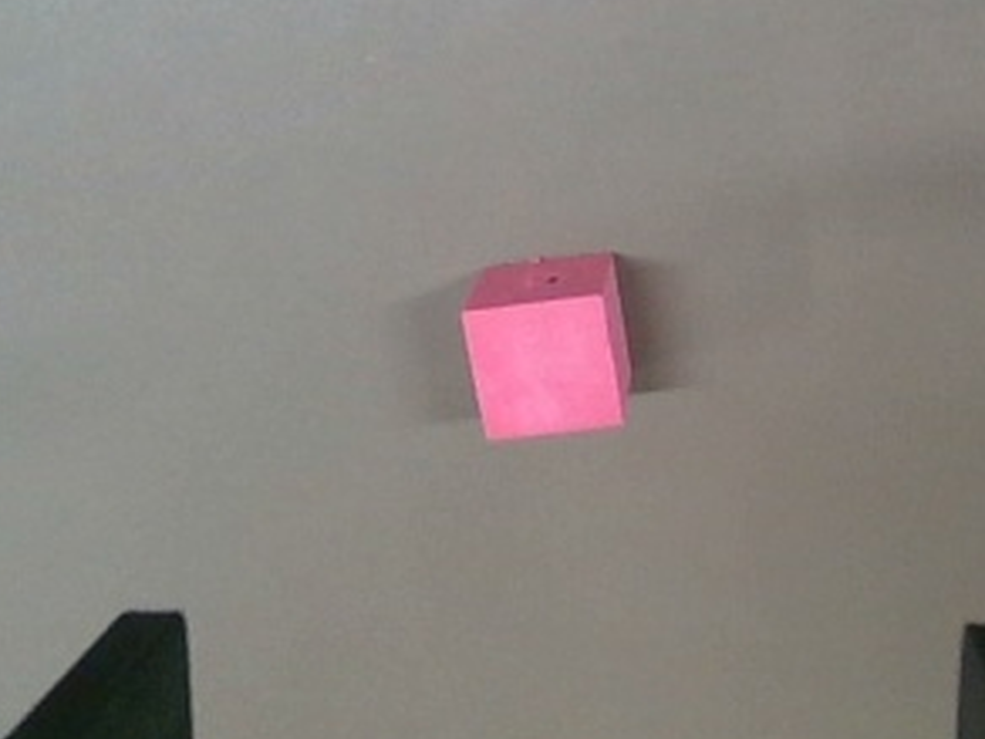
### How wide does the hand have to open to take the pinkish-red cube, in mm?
65 millimetres

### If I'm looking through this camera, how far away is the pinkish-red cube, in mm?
544 millimetres

